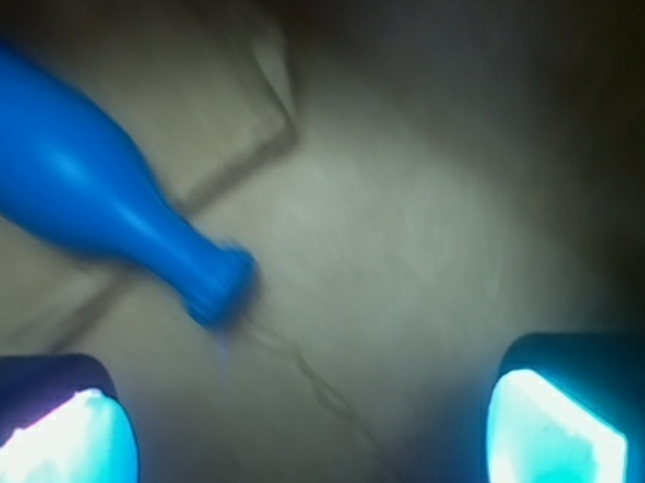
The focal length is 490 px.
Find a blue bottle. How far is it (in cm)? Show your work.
Pixel: (36, 149)
Edges: (19, 224), (97, 108)
Span in pixels = √((97 - 19)² + (224 - 108)²) = 140 px
Real span ≈ 3.1 cm
Distance from the camera = focal length × real span / span in pixels = 490 × 3.1 / 140 = 10.8 cm
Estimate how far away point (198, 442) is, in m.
0.118
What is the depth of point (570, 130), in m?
0.106
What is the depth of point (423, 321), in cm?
11.5
